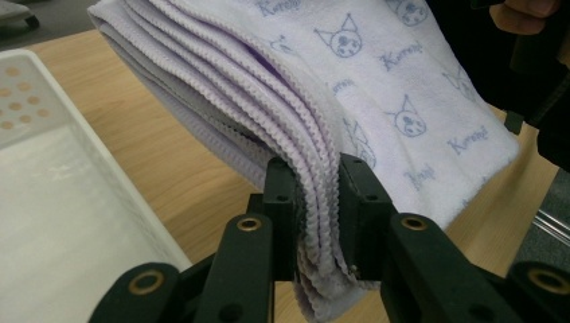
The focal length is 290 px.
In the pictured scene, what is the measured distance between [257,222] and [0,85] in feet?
1.07

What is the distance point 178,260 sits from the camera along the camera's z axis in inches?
6.10

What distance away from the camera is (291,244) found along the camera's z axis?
3.02 inches

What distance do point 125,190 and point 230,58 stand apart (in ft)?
0.41

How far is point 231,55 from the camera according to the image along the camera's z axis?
96mm

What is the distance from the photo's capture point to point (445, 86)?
0.574 feet

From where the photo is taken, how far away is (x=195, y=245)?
245 mm

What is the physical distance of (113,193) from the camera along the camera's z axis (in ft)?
0.87

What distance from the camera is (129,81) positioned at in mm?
373

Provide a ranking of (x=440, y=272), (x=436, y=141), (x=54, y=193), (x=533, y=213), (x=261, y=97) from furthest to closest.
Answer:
(x=533, y=213) → (x=54, y=193) → (x=436, y=141) → (x=261, y=97) → (x=440, y=272)

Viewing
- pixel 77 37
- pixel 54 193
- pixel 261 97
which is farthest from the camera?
pixel 77 37

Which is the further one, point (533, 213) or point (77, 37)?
point (77, 37)

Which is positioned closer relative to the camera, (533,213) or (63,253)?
(63,253)

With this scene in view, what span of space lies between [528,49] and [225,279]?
26.0cm

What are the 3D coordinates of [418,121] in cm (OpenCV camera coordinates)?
(7.4, -2.2, 16.2)

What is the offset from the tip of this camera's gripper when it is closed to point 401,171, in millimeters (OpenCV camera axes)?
(43, -3, 18)

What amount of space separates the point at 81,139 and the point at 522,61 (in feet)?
1.29

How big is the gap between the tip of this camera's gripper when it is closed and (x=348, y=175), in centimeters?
2.7

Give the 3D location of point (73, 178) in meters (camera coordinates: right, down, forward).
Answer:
(-0.201, 0.016, 0.274)

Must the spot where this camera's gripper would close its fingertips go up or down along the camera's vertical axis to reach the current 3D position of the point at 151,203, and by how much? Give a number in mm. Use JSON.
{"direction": "down", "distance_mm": 31}

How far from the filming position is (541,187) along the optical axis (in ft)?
1.05

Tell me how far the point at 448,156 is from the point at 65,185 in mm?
315

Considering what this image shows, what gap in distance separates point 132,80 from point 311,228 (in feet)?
1.23

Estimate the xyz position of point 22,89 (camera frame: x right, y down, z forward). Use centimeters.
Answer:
(-24.7, -6.8, 27.2)

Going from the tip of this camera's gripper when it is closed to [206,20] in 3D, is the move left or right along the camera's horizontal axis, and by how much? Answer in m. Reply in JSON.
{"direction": "left", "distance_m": 0.037}

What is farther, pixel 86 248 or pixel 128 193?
pixel 86 248

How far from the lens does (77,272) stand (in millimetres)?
222
